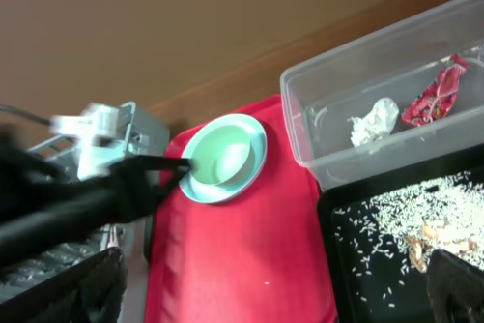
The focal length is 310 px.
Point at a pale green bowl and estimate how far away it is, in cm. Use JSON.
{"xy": [222, 150], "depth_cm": 59.0}
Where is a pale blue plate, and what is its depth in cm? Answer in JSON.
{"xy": [205, 193], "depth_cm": 54.4}
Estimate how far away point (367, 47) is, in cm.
47.2
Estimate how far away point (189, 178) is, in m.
0.575
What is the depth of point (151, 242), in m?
0.538
